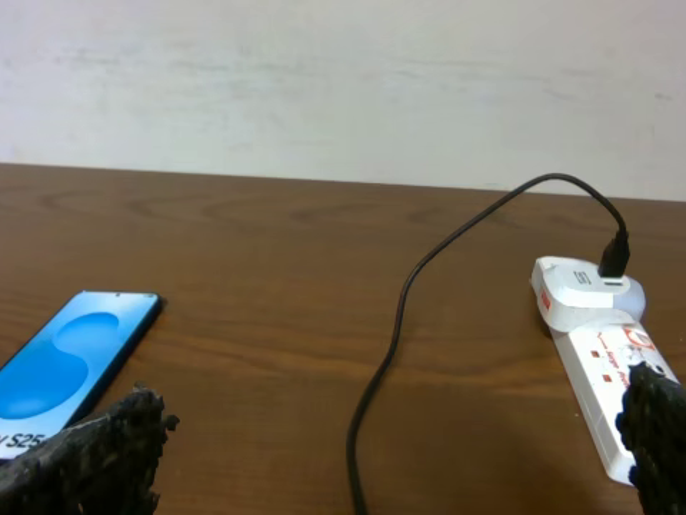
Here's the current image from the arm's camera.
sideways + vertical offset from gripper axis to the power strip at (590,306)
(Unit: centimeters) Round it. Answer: 15 right, 9 down
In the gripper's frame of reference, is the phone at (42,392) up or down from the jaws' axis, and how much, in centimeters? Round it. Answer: 13 down
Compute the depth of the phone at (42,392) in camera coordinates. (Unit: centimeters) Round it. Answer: 29
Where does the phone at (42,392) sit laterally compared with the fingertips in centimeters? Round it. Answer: 21 left
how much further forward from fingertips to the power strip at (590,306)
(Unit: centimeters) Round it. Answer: 21
